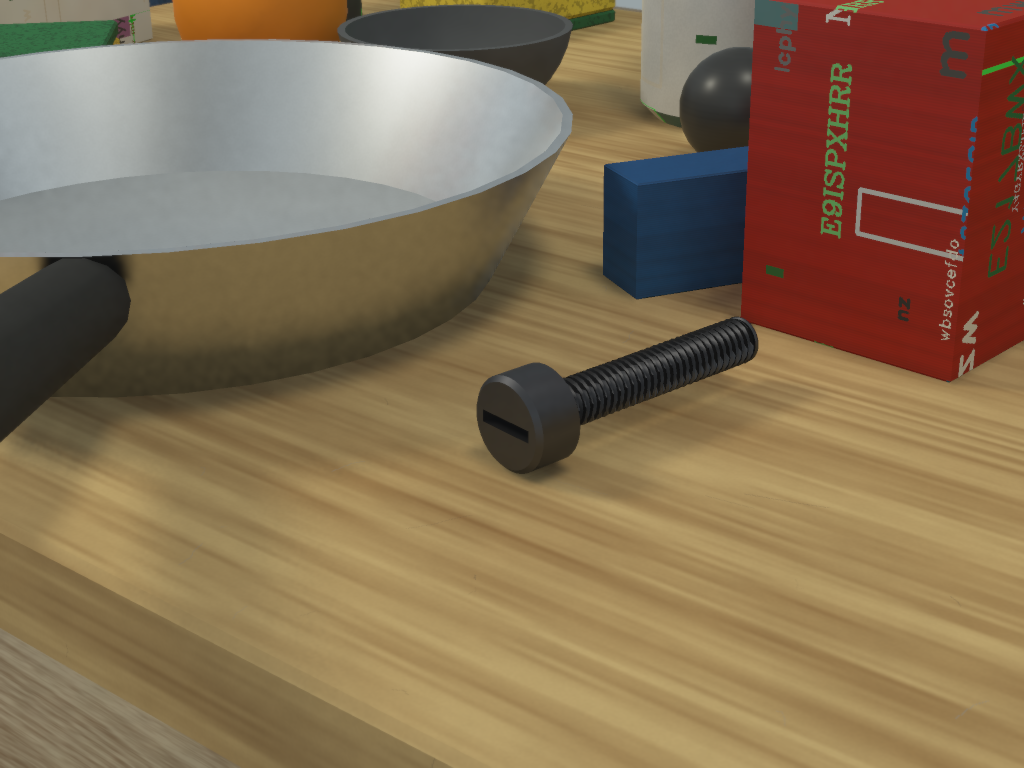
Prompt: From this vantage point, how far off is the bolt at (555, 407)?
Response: Around 35.2 centimetres

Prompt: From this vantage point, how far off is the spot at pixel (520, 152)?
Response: Around 50.1 centimetres

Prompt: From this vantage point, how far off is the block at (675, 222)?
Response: Around 45.6 centimetres

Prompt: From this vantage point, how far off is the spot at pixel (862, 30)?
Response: Around 39.1 centimetres

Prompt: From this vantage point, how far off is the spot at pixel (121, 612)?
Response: Around 32.1 centimetres

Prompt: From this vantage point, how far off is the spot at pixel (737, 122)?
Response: Around 55.6 centimetres

